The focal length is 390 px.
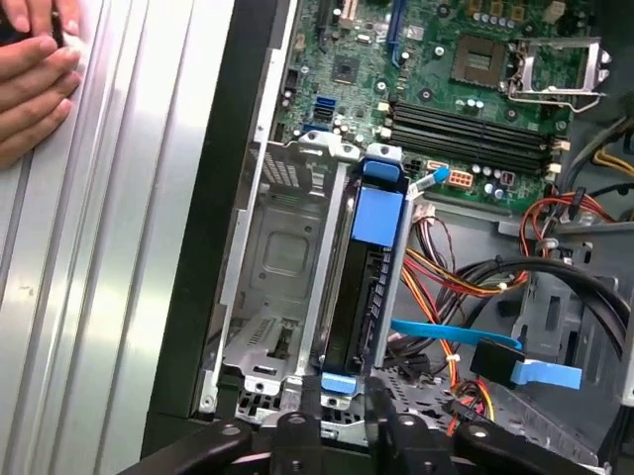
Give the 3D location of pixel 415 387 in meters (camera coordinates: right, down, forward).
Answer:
(0.068, 0.101, 0.271)

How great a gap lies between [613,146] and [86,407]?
523 millimetres

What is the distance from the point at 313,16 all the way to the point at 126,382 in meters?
0.362

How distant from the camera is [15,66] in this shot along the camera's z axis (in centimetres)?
29.6

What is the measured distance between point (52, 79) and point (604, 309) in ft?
1.433

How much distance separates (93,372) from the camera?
34.8cm

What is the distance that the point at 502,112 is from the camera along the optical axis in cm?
33.3

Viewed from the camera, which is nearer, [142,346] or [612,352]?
[612,352]

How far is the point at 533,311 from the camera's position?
0.950 feet

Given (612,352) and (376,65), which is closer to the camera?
(612,352)

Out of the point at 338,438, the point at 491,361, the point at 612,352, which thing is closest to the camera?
the point at 491,361

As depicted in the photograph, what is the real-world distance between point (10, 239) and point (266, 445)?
14.17 inches

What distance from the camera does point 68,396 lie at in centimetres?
34.8

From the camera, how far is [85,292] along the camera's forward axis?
34.8 centimetres

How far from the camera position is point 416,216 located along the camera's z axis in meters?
0.330

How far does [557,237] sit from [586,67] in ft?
0.455

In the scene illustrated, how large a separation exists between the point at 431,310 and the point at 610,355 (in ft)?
0.354

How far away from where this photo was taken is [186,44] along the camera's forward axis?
13.81 inches

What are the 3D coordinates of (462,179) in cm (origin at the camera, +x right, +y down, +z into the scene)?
(11.9, -5.2, 32.1)

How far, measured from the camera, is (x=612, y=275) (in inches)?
9.90

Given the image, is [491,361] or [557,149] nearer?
[491,361]

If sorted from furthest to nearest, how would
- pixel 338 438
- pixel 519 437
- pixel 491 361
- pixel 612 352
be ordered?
pixel 612 352 > pixel 338 438 > pixel 491 361 > pixel 519 437

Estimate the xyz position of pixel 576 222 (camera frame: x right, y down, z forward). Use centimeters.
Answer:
(19.9, -1.6, 29.9)
